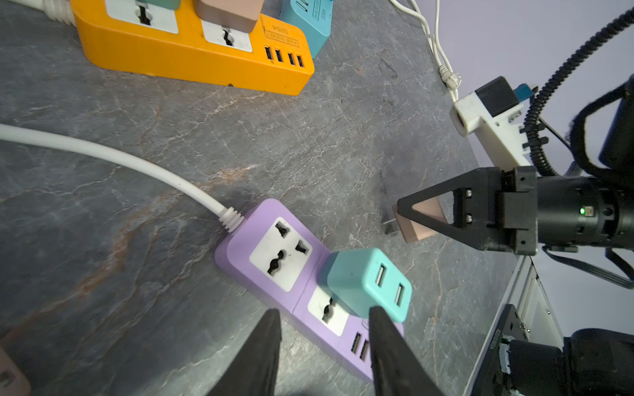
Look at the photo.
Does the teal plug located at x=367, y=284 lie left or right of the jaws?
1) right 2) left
1

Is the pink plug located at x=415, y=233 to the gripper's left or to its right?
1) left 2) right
2

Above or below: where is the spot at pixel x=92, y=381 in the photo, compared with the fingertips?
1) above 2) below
2

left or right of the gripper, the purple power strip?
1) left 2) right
1

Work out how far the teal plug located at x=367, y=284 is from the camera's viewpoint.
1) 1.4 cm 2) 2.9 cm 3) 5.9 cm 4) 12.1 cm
4

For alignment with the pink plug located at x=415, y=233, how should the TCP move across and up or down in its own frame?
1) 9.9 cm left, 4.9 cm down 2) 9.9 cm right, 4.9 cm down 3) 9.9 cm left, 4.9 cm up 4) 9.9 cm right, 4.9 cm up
2

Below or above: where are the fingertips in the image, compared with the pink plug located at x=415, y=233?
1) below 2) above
1

